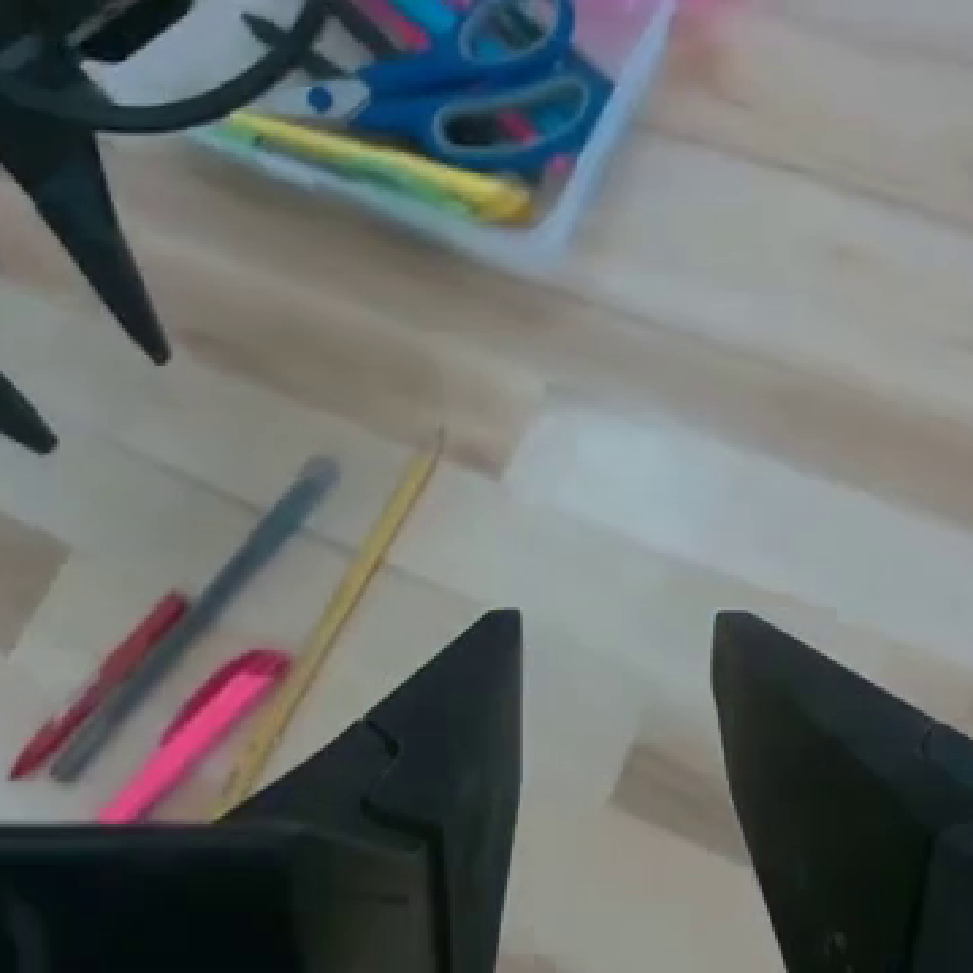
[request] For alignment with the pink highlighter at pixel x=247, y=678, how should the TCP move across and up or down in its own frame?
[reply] left 112 mm, down 115 mm
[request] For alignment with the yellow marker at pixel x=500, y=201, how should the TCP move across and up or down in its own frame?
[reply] left 24 mm, up 41 mm
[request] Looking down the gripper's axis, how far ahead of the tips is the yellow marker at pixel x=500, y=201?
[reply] 259 mm
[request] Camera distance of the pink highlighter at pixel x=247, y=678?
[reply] 311 mm
